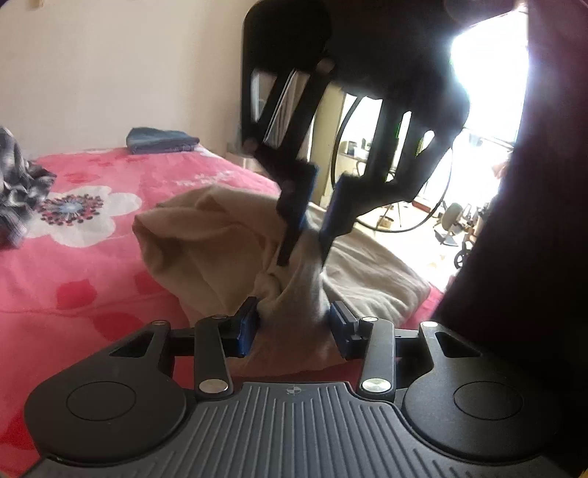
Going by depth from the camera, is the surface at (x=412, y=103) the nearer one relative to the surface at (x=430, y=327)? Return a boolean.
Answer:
false
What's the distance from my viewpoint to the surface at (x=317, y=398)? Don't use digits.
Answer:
six centimetres
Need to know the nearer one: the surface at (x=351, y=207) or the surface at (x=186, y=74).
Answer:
the surface at (x=351, y=207)
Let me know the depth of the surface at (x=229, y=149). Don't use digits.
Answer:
one hundred eighty-one centimetres
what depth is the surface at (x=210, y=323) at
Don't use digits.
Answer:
ten centimetres
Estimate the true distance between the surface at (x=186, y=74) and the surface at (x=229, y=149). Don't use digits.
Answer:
sixty-two centimetres
